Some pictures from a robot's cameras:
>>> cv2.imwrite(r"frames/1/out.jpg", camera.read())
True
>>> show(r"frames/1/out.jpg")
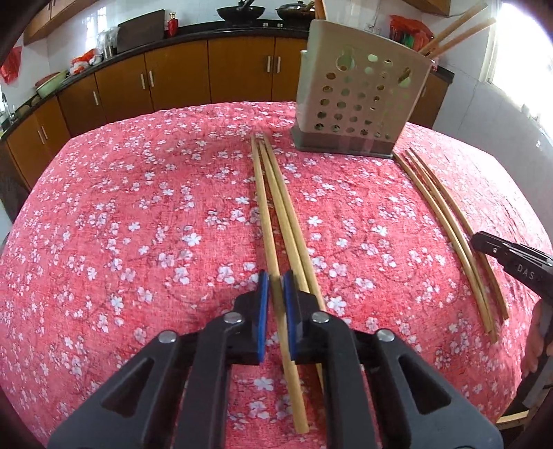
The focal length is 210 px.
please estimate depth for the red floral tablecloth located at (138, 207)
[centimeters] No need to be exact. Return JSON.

{"result_cm": 16}

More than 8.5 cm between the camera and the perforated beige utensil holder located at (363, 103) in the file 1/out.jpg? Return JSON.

{"result": true}

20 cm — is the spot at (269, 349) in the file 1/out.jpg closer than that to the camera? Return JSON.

{"result": true}

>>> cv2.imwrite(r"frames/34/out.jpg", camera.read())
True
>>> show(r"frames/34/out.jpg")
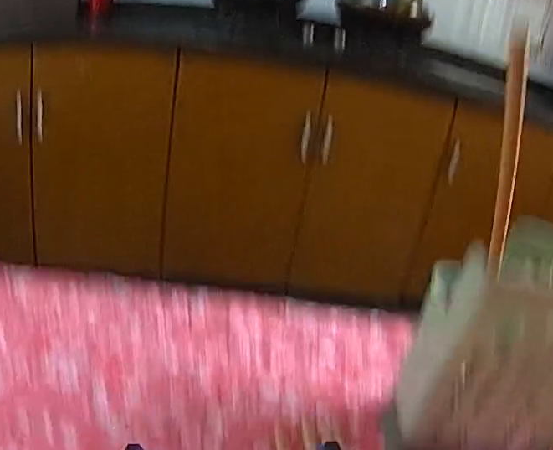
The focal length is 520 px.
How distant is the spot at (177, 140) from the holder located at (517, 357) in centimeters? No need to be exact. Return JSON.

{"result_cm": 117}

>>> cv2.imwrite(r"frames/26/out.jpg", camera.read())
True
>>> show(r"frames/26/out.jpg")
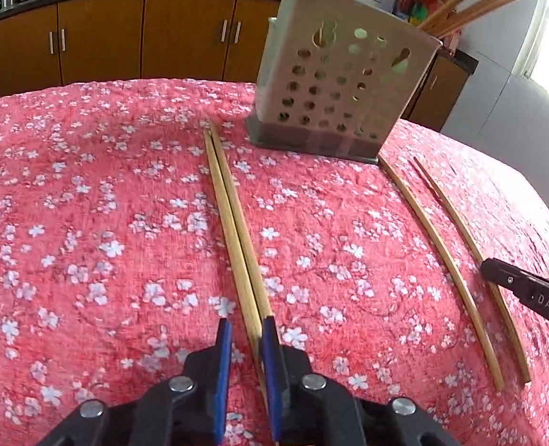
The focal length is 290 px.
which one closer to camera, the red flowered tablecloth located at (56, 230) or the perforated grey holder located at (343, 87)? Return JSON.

{"result": "red flowered tablecloth"}

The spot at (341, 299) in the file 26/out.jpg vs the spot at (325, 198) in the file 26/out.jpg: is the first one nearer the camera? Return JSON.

{"result": true}

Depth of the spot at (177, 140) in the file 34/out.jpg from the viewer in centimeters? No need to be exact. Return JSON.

{"result_cm": 131}

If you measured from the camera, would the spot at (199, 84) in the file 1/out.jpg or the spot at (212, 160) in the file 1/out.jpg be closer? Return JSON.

{"result": "spot at (212, 160) in the file 1/out.jpg"}

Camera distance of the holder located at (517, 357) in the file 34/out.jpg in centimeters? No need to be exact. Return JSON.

{"result_cm": 25}

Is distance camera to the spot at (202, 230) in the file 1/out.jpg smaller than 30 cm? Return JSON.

{"result": true}

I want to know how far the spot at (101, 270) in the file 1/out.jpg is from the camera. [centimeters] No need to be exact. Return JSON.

{"result_cm": 12}

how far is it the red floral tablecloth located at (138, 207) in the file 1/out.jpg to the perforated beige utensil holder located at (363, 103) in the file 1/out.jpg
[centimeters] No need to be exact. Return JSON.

{"result_cm": 23}

